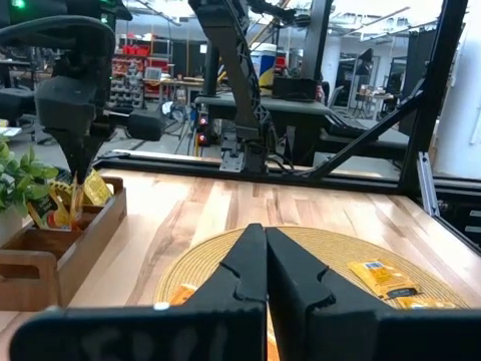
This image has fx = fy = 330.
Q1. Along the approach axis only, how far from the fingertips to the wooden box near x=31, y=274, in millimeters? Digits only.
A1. 178

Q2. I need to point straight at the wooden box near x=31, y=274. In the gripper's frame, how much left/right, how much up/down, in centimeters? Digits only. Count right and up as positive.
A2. [-22.1, -14.2]

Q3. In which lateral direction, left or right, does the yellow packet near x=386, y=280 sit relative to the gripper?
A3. right

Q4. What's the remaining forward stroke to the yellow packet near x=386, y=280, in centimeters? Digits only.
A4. 17.1

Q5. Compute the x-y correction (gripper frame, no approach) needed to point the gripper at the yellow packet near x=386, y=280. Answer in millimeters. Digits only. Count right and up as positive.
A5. [135, -143]

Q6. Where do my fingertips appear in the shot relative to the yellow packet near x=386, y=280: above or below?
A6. above

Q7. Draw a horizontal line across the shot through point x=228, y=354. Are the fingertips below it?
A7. no

